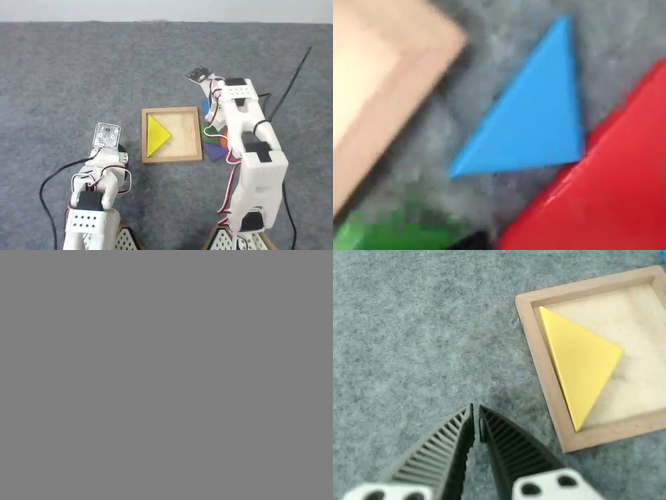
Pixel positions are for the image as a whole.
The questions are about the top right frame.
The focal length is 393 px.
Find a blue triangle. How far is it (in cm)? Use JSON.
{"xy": [532, 125], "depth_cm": 9.4}
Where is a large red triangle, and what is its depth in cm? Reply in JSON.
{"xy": [615, 225], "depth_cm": 10.9}
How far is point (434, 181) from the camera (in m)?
0.109
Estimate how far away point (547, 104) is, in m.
0.092
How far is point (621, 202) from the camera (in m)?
0.106
